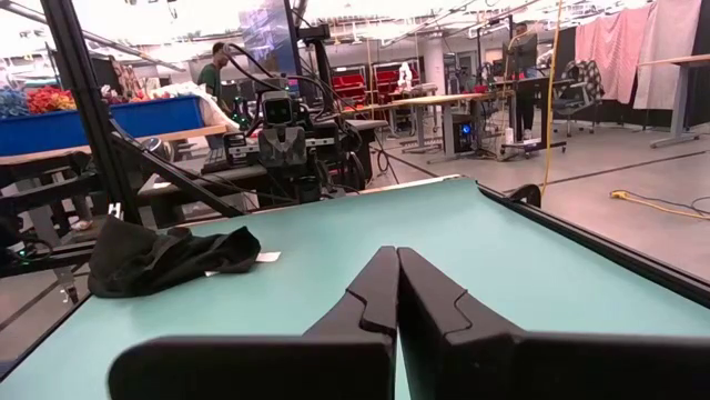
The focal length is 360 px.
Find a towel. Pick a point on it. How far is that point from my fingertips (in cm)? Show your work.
Where the fingertips would meet: pixel (396, 261), depth: about 10.9 cm
Towel: pixel (155, 258), depth: about 59.5 cm
Forward = object depth - fingertip depth = 59.5 - 10.9 = 48.6 cm
Right of the fingertips: about -35.5 cm
Down from the fingertips: about 7.8 cm
Straight-line distance = sqrt(forward^2 + right^2 + down^2) = sqrt(48.6^2 + (-35.5)^2 + 7.8^2) = 60.7 cm
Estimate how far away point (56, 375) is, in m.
0.416
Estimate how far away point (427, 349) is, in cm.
6.8
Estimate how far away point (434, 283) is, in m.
0.078
